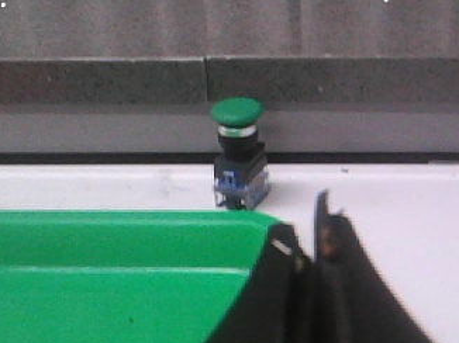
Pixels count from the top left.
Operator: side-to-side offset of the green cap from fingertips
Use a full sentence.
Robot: The TCP must translate sideways to align with the green cap, by 48 mm to the left.
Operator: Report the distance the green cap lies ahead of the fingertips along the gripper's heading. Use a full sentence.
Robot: The axial distance from the jaws to the green cap is 358 mm.
